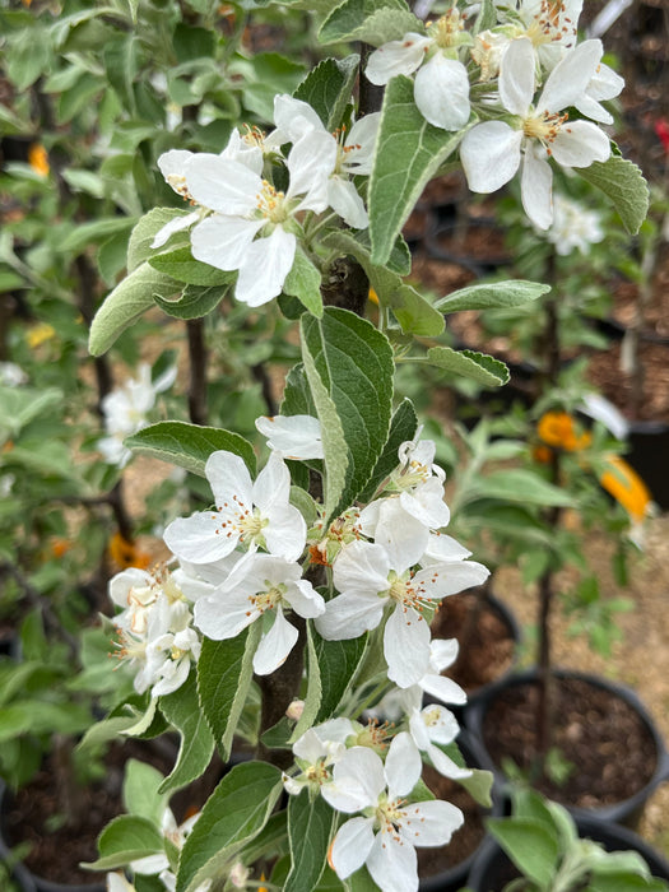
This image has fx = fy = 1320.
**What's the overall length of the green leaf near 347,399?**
The true length of the green leaf near 347,399, not its pixel size, is 5.6 cm.

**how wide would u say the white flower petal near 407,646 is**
Side to side, the width of the white flower petal near 407,646 is about 1.4 cm.

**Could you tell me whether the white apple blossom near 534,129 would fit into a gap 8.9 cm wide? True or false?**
True.

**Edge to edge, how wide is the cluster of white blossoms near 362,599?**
For the cluster of white blossoms near 362,599, the width is 10.8 cm.

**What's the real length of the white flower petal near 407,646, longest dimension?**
The longest measurement of the white flower petal near 407,646 is around 2.4 cm.

